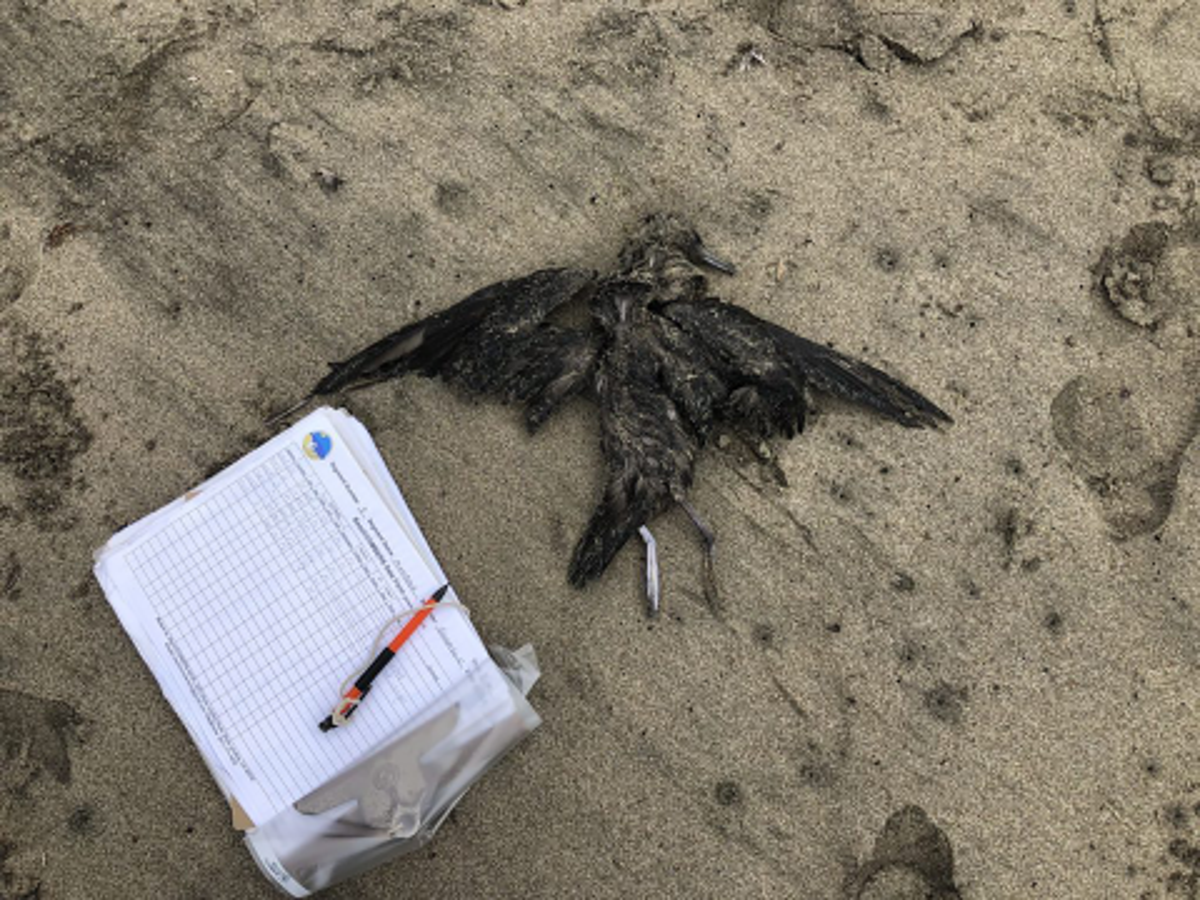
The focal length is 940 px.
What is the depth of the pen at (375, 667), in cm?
67.9
